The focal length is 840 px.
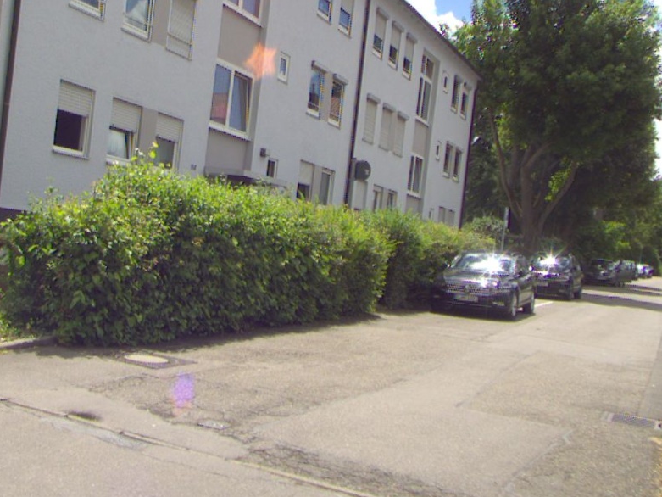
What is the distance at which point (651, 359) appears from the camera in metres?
15.0

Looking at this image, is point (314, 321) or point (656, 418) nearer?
point (656, 418)

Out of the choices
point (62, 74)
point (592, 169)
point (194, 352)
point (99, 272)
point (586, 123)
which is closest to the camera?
point (99, 272)

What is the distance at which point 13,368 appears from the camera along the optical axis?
707cm

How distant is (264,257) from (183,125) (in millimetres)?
6497

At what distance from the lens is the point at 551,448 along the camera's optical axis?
6817mm

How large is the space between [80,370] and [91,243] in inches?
63.0

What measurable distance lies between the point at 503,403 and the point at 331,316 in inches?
267

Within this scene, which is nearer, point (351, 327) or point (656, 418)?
point (656, 418)

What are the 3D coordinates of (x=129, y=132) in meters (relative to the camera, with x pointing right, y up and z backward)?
(-3.91, 2.18, -15.89)

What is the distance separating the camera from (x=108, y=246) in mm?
8723

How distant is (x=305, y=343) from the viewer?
1139 centimetres

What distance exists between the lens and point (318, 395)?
301 inches

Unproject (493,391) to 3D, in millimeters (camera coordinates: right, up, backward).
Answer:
(1669, -1450, -9233)

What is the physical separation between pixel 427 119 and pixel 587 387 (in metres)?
24.1

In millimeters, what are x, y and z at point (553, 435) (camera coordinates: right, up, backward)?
(1767, -1466, -7224)

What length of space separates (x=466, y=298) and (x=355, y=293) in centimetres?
370

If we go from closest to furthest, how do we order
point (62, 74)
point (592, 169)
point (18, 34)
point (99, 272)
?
point (99, 272) < point (18, 34) < point (62, 74) < point (592, 169)

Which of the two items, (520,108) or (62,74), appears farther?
(520,108)

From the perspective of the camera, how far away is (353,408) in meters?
7.24

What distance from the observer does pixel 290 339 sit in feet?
38.3

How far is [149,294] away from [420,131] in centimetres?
2434

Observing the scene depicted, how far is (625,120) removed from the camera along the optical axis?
40.7 metres
